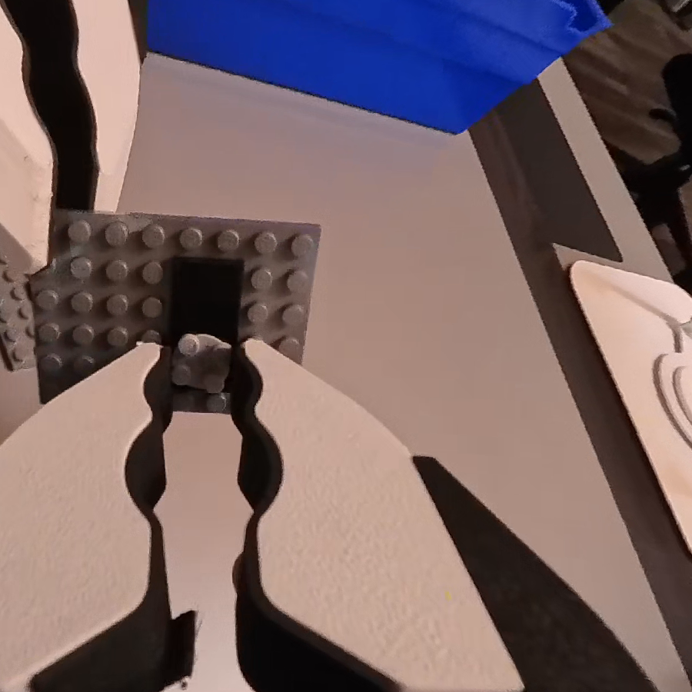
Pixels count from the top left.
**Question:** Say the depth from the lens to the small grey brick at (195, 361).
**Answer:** Roughly 13.6 cm.

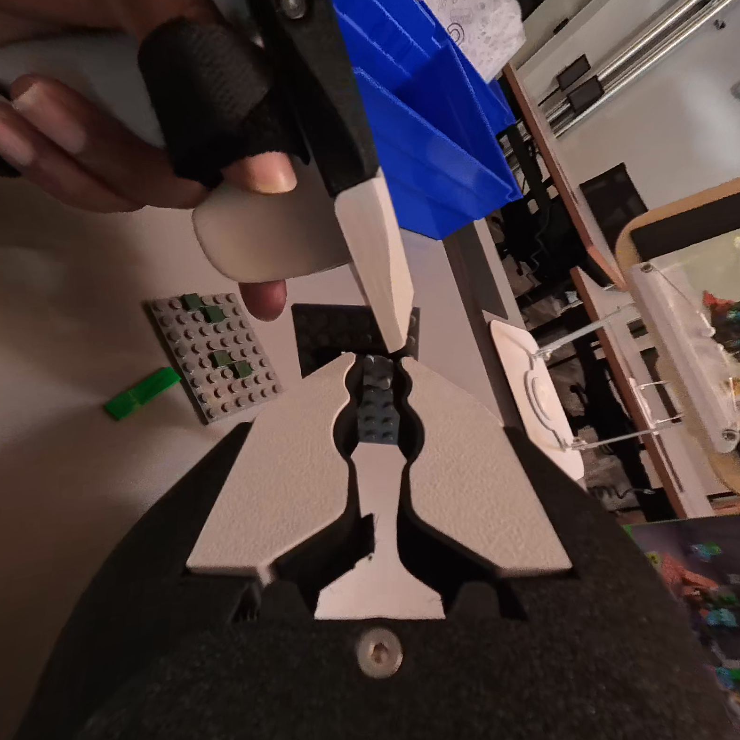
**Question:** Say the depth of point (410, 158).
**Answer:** Roughly 30.3 cm.

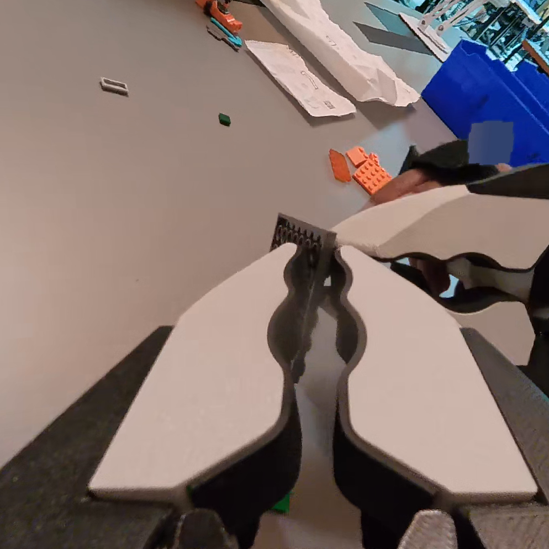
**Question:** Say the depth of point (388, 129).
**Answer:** Roughly 52.0 cm.

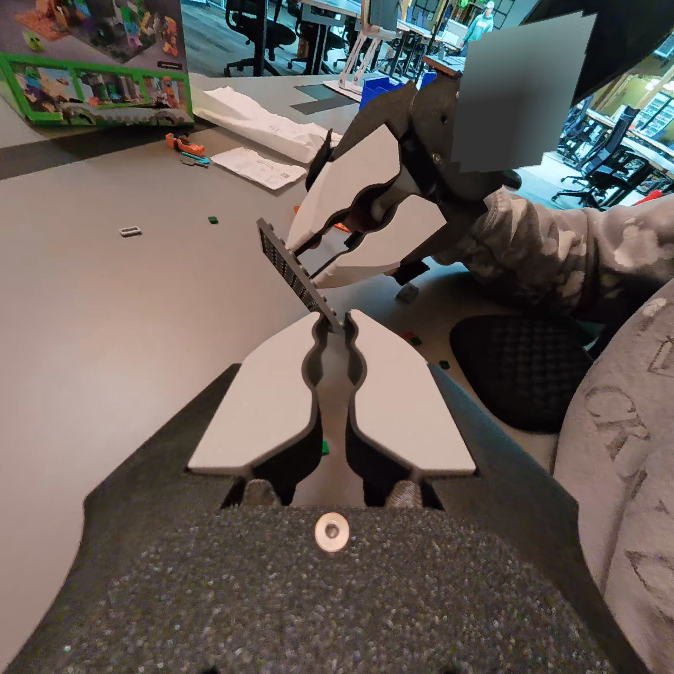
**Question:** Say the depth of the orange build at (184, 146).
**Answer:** Roughly 36.4 cm.

